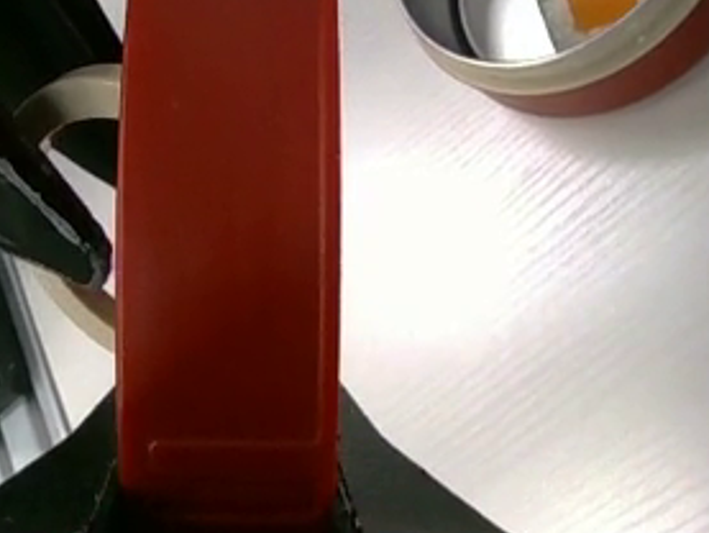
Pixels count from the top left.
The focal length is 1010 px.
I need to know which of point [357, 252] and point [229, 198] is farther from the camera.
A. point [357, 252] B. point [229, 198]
A

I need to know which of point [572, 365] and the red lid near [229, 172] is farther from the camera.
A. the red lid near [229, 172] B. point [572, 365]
B

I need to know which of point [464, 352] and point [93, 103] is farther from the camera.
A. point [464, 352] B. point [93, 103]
A

